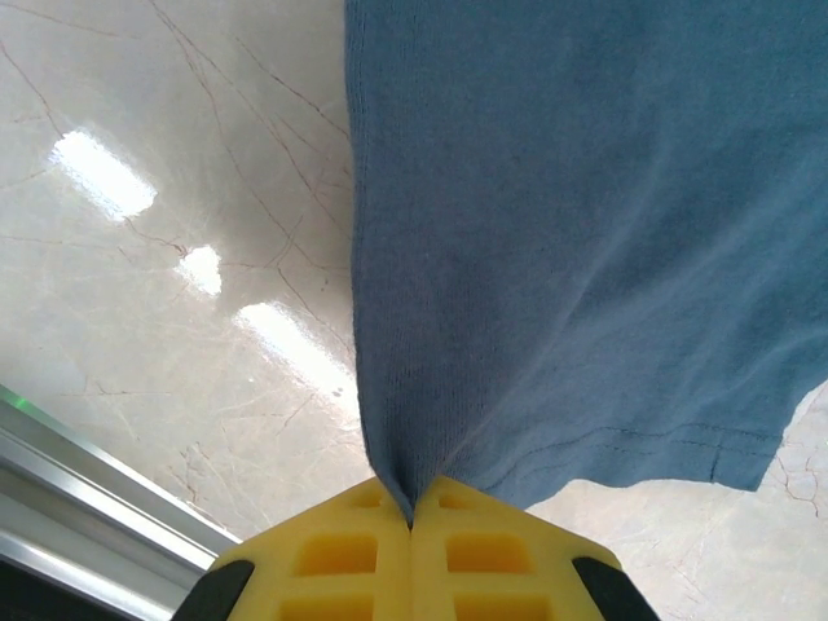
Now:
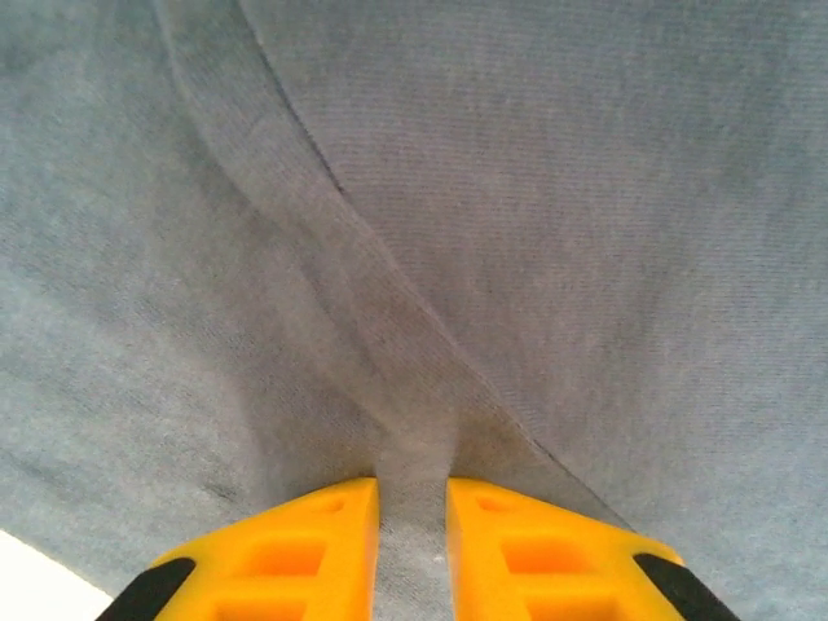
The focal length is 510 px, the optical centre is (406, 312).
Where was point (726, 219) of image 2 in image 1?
out of view
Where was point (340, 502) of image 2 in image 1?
moved
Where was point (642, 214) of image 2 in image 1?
out of view
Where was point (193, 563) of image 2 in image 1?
on the gripper
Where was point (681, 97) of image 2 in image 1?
out of view
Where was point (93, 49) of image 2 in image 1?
out of view
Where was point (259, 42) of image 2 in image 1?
out of view
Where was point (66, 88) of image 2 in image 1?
out of view
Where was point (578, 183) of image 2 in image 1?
out of view
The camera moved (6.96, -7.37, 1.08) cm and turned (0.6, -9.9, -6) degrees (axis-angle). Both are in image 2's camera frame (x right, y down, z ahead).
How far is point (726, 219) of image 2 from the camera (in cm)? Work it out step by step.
Same point in image 1: out of view, so can't triangulate
Depth by eye ~ 6.8 cm
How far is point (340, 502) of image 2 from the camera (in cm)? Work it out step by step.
Same point in image 1: it moved, so can't triangulate
Depth by eye ~ 8.0 cm
